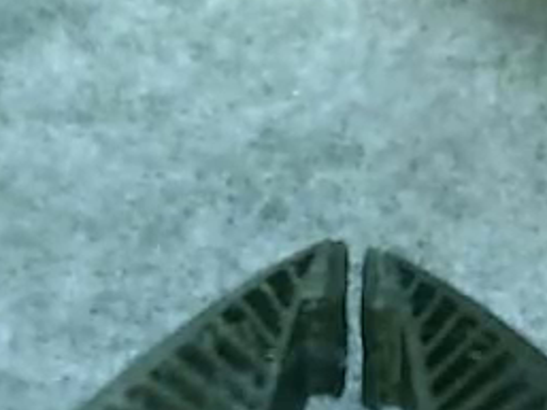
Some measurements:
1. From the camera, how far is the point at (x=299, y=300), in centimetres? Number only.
11.5
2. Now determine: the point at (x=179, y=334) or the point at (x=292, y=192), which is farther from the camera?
point at (x=292, y=192)
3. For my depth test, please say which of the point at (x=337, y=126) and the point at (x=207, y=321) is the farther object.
point at (x=337, y=126)
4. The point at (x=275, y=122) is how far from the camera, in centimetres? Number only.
14.4
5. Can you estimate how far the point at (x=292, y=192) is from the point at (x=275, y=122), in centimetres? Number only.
1.1
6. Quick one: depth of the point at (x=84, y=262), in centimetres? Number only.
15.0
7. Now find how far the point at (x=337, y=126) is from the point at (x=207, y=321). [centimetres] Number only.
4.1
